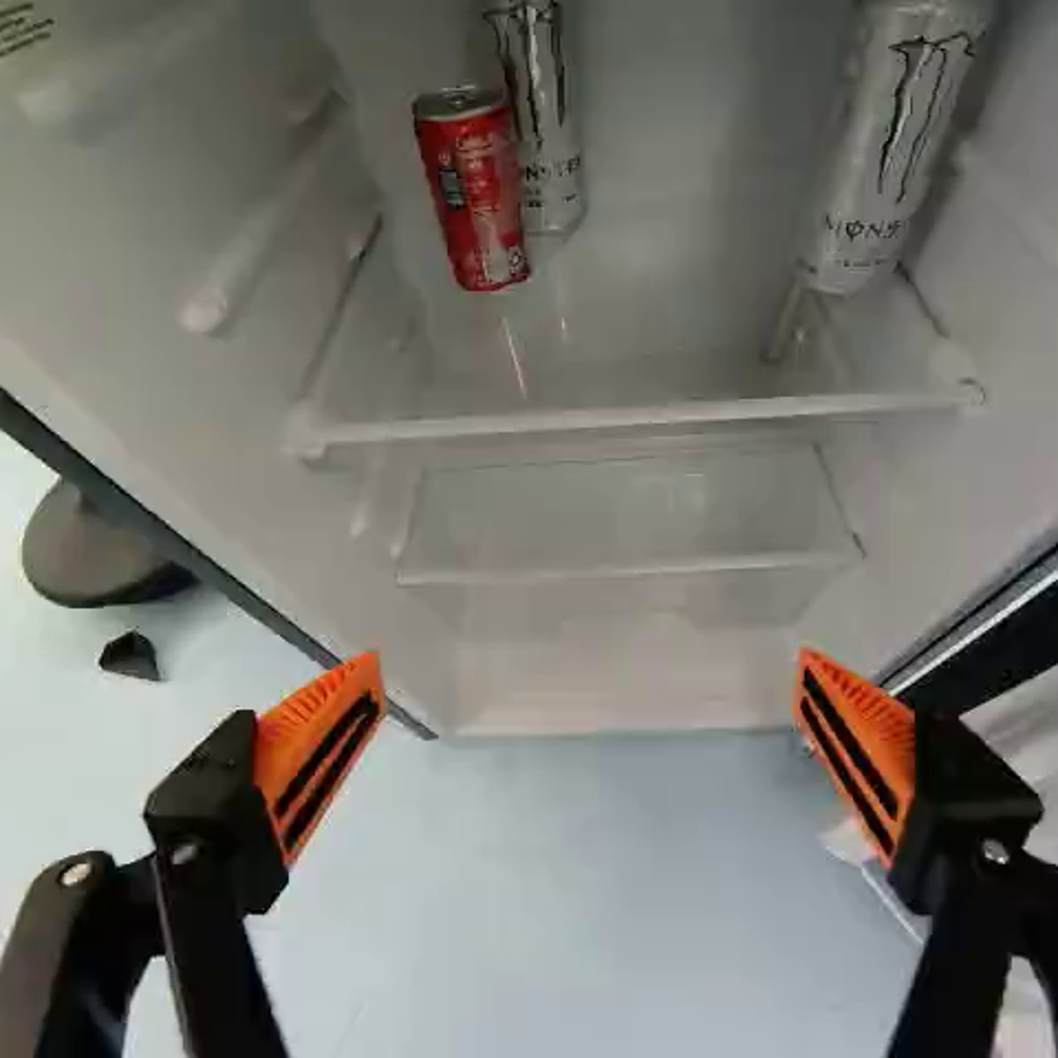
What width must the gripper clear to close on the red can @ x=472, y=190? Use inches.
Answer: 2.1 in.
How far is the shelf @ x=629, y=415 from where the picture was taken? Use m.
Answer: 0.297 m.
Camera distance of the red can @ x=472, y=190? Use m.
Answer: 0.312 m.
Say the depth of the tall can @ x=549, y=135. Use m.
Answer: 0.351 m.
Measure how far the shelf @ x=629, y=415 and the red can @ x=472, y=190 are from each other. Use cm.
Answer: 16.7 cm.
